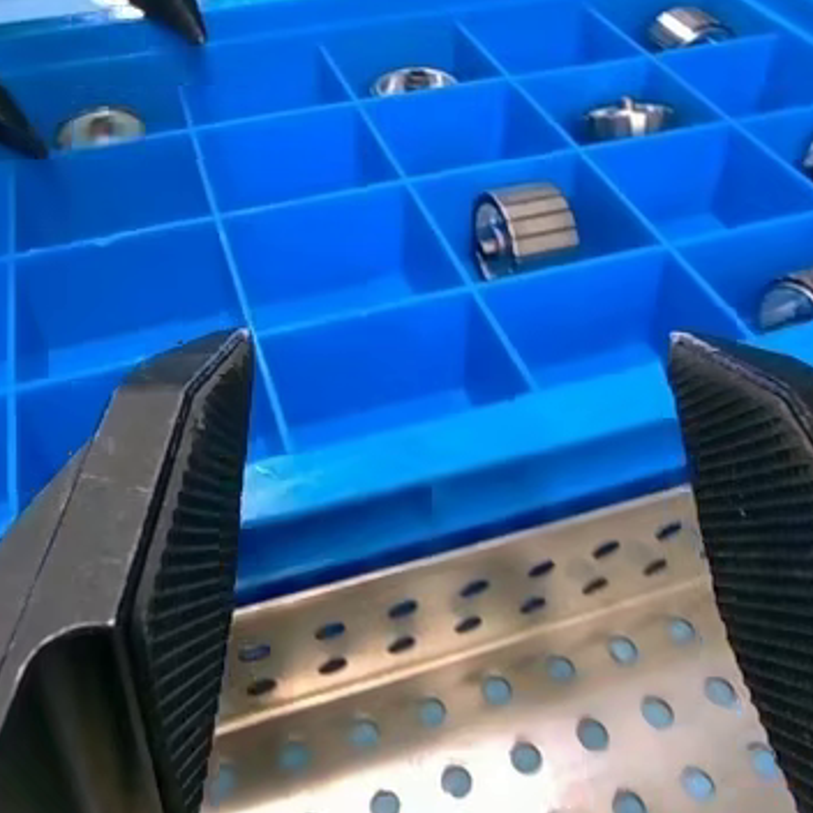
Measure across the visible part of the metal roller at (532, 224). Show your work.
Physical size ~ 3.0 cm
Opposite edges: (472, 239), (570, 215)
Apparent size = sqrt((570 - 472)**2 + (239 - 215)**2) = 101 px
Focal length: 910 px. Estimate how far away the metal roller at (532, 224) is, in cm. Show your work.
Depth = focal length * physical size / apparent size = 910 * 3.0 / 101 = 27.0 cm
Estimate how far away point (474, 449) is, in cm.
16.5
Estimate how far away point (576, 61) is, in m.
0.355
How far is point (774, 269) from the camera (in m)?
0.246
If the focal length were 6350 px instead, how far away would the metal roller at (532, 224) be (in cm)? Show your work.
Depth = focal length * physical size / apparent size = 6350 * 3.0 / 101 = 188.6 cm
